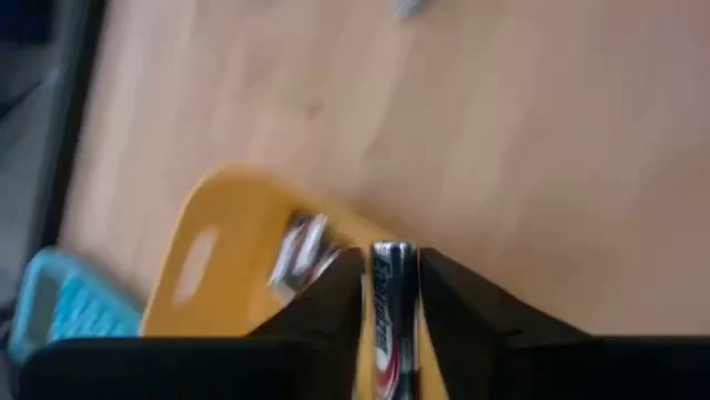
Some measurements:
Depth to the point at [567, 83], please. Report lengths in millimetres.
185 millimetres
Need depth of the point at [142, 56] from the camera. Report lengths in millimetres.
307 millimetres
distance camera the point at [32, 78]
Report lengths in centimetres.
36.1 centimetres
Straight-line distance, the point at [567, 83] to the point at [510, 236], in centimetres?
8.4 centimetres
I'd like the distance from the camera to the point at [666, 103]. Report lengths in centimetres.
16.9 centimetres
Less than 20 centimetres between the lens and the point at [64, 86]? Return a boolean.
False
